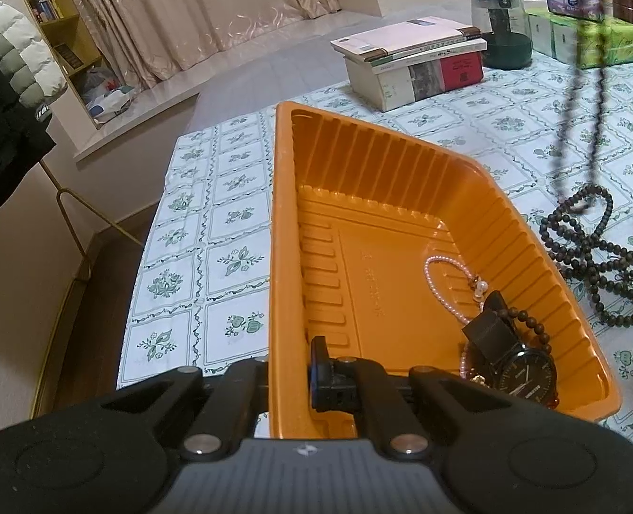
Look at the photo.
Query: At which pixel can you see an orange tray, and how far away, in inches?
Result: 391,184, 12in
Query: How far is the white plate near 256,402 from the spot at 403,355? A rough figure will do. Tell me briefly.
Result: No white plate in view, so I can't say.
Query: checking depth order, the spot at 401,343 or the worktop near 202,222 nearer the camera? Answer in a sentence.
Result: When the spot at 401,343 and the worktop near 202,222 are compared by distance to the camera, the closer is the spot at 401,343.
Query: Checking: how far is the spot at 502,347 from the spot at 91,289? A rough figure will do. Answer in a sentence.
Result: The 3D distance between the spot at 502,347 and the spot at 91,289 comes to 64in.
